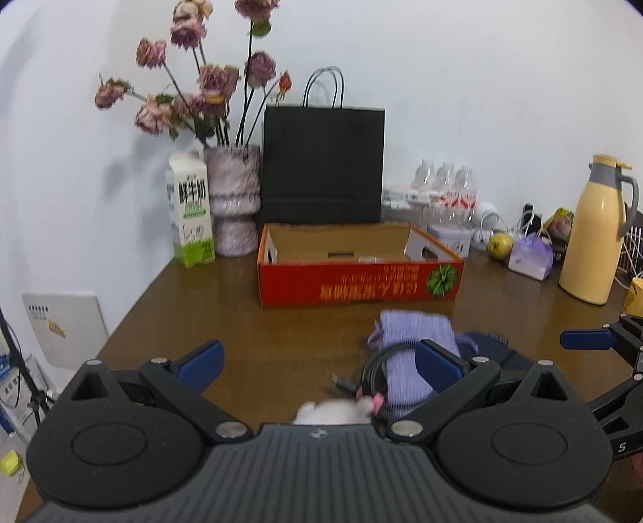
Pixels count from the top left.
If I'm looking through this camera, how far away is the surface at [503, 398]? The depth is 80 millimeters.
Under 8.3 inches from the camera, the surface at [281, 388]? no
